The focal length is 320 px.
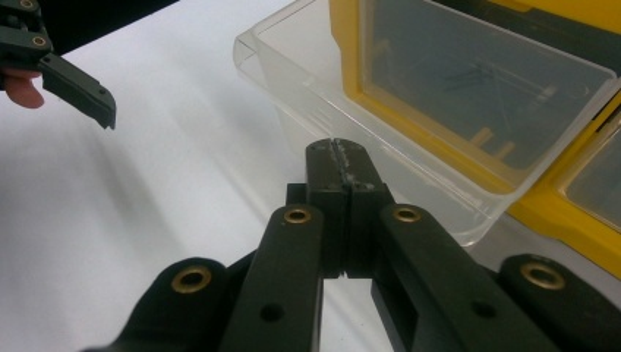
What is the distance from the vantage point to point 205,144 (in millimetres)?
245

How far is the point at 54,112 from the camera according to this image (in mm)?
289

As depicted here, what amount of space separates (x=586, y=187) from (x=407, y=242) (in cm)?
13.5

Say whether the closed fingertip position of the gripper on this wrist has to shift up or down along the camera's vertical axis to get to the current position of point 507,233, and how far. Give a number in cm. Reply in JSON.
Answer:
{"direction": "down", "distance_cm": 2.6}

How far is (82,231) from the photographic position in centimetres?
21.4

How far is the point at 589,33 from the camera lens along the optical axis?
107 millimetres

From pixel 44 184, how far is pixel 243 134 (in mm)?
157

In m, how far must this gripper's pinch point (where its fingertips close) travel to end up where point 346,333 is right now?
0.09

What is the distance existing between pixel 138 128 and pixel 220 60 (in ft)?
0.32

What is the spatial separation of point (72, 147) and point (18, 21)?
0.13 meters

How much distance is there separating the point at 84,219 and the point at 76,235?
1.2 cm

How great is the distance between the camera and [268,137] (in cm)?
24.1

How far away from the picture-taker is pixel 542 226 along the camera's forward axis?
0.16 meters

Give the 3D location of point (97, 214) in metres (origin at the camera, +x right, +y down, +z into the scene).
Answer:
(-0.148, 0.027, 0.220)

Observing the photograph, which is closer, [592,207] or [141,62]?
[592,207]

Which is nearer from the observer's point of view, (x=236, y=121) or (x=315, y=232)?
(x=315, y=232)

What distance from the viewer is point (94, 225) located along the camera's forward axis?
216 millimetres

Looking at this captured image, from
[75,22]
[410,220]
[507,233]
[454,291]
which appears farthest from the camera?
[75,22]

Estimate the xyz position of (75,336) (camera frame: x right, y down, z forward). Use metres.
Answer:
(-0.131, 0.089, 0.176)

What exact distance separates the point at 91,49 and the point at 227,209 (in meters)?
0.27

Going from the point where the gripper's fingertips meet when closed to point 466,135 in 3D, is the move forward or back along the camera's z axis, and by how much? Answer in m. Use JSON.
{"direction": "forward", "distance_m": 0.061}

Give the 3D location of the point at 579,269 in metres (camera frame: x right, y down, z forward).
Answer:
(0.138, 0.048, 0.162)

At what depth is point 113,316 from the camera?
7.07 inches

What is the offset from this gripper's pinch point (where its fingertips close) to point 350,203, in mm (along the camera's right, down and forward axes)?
(2, 1, -28)

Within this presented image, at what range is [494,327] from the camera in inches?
1.86

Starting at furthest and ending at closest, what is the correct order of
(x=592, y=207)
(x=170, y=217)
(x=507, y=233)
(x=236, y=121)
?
(x=236, y=121) → (x=170, y=217) → (x=507, y=233) → (x=592, y=207)

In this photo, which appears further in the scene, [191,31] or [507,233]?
[191,31]
